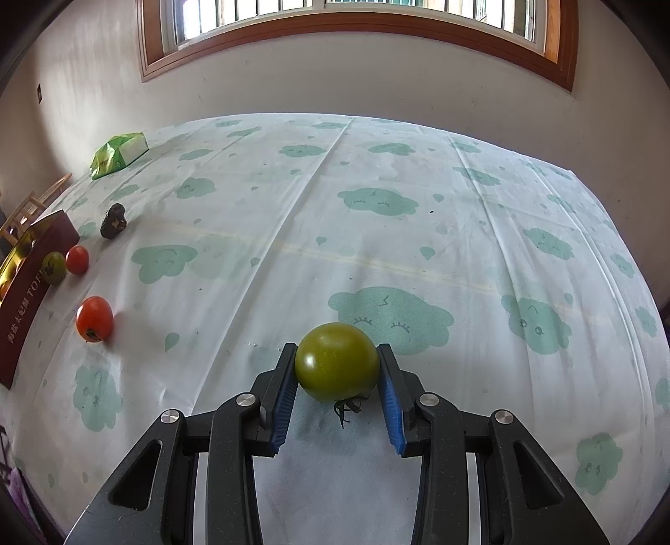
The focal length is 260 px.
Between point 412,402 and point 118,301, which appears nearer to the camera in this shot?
point 412,402

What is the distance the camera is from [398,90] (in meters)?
0.549

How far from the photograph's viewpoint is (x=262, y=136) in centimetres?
36.2

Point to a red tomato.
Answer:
(94, 319)

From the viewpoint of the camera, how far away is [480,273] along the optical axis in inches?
6.59

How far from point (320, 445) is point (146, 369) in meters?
0.110

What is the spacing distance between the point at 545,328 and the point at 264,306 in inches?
7.53

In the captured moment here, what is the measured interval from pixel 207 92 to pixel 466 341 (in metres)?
1.036

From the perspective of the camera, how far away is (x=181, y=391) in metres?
0.113

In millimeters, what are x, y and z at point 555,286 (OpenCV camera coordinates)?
(186, 2, 160)

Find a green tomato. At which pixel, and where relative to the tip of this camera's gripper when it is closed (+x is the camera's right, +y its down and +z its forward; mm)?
(337, 361), offset (0, -6, -31)

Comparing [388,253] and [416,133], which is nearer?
[388,253]

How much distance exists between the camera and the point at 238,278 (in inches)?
6.47

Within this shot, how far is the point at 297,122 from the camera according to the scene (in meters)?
0.414

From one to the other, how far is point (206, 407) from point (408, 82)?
30.79 inches

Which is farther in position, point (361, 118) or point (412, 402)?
point (361, 118)

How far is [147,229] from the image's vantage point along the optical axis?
0.207m

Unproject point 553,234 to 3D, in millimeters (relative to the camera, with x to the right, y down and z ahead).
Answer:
(242, -55, 207)

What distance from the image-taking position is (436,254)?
17.9 centimetres
